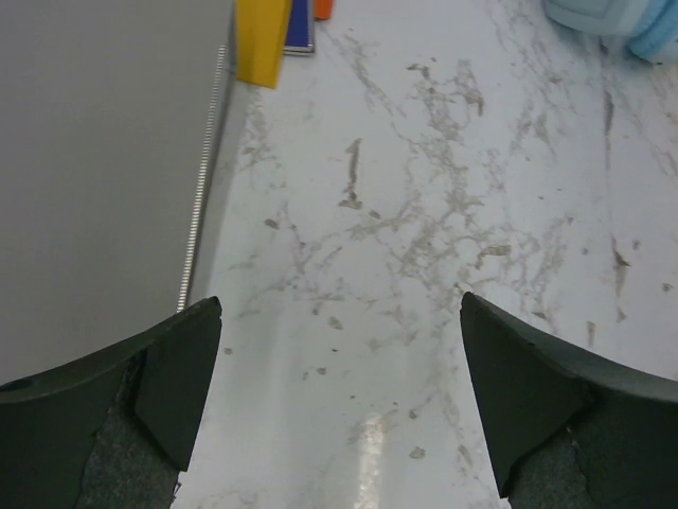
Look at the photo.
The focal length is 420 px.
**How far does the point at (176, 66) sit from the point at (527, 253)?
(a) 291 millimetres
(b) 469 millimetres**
a

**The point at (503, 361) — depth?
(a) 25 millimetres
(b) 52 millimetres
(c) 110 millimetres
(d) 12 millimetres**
c

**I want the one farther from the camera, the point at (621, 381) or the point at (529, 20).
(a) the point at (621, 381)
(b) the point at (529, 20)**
b

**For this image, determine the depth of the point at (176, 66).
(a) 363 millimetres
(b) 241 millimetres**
b

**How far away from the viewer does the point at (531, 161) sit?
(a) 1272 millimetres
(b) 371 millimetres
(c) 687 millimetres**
b

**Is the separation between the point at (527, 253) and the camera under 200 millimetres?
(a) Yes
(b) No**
b

